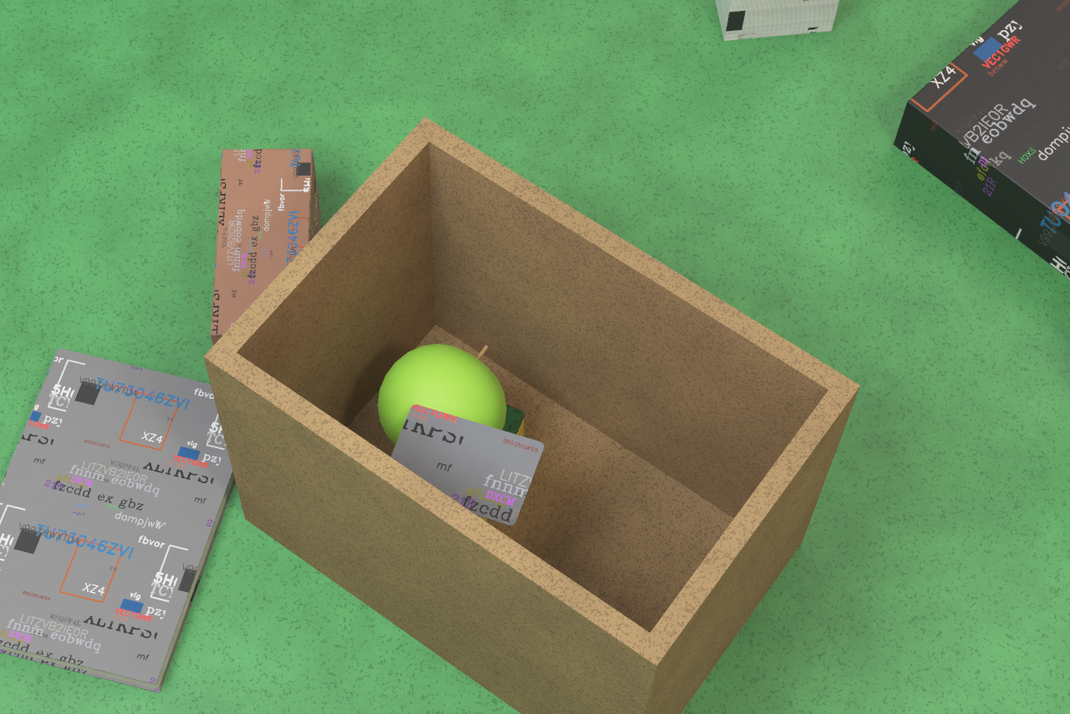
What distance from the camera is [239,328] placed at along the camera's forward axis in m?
1.080

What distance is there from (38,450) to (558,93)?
0.455 metres

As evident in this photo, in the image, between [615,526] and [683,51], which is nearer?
[615,526]

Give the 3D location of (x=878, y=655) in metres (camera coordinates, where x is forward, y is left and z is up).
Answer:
(1.232, -0.217, -0.188)

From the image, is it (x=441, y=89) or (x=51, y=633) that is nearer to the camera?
(x=51, y=633)

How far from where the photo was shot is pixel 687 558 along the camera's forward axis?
1256 millimetres

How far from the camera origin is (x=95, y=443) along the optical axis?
1.269m

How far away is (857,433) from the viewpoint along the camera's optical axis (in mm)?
1306

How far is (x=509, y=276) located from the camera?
1210 mm

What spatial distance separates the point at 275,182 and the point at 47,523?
265 mm

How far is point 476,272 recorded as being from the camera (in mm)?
1235

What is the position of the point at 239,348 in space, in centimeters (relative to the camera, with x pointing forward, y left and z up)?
(107.5, 16.2, 0.5)

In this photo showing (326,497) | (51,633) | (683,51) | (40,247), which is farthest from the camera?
(683,51)

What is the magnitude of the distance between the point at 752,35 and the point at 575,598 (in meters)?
0.594

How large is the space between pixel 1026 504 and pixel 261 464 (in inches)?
19.77

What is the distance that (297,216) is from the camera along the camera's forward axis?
127.9 cm

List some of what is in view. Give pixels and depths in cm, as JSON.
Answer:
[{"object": "card", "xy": [469, 461], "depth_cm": 115.8}]

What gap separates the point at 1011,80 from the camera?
1382mm
